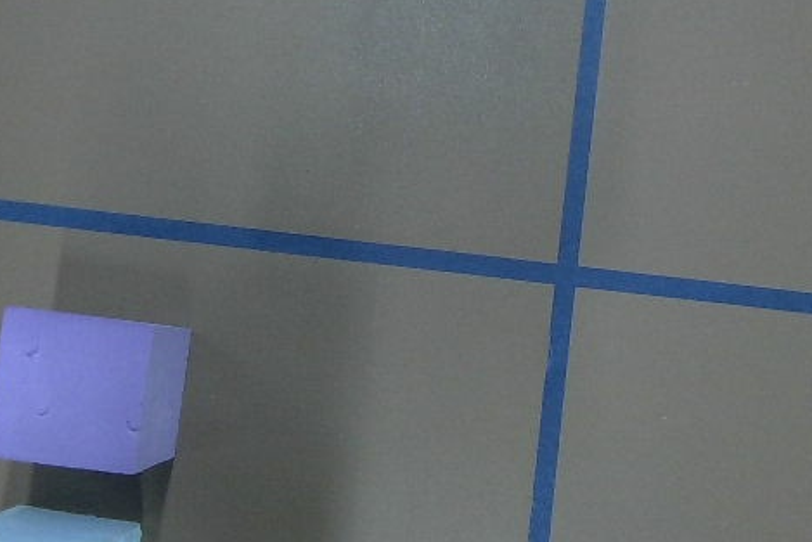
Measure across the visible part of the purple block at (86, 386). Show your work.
True size ≈ 5.9 cm
Edge pixels: (76, 466), (95, 317)
Size in pixels = √((95 - 76)² + (466 - 317)²) = 150 px
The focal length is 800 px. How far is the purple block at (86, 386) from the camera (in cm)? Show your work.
Distance = focal length · true size / size in pixels = 800 · 5.9 / 150 = 31.5 cm
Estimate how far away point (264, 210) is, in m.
0.383
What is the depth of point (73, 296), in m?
0.379
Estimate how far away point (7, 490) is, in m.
0.372
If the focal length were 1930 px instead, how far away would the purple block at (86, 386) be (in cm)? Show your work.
Distance = focal length · true size / size in pixels = 1930 · 5.9 / 150 = 75.9 cm
